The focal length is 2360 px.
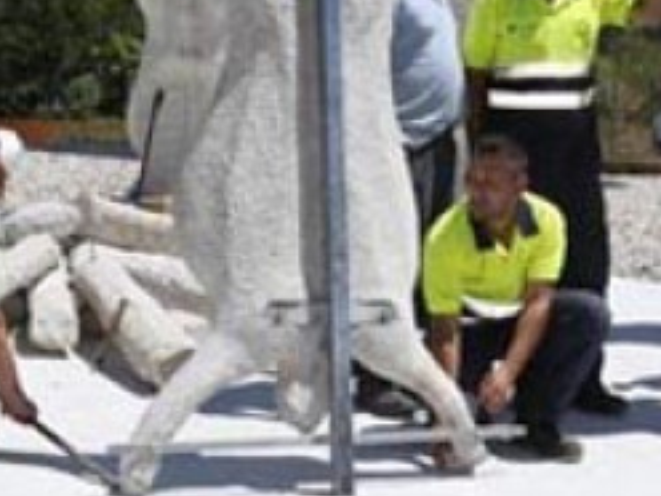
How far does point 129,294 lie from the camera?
28.3 feet

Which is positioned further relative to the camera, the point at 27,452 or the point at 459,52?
the point at 459,52

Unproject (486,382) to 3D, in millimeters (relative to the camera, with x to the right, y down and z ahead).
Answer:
(425, 367, 6467)

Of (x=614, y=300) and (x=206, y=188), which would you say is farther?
(x=614, y=300)

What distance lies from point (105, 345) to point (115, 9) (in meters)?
22.1

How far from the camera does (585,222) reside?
7.33m

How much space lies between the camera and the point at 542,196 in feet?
23.9

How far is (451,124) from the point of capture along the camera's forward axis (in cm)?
791

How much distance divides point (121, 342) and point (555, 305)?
2.31 m

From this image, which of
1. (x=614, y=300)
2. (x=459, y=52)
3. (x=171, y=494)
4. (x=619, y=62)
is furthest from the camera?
(x=619, y=62)

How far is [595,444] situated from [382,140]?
1264 millimetres

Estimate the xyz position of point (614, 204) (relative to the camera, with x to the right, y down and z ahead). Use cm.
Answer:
(223, -35, 1866)

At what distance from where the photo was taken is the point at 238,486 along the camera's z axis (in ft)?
20.4

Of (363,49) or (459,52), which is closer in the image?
(363,49)

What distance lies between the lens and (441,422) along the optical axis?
254 inches

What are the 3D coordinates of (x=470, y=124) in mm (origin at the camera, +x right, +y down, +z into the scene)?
(444, -394, 7499)

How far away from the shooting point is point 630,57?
96.4ft

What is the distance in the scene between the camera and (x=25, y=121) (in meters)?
28.4

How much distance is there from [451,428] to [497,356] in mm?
467

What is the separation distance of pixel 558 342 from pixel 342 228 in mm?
839

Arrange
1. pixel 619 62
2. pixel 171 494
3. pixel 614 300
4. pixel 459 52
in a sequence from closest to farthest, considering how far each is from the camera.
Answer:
1. pixel 171 494
2. pixel 459 52
3. pixel 614 300
4. pixel 619 62

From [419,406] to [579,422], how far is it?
52cm

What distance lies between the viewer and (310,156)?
626cm
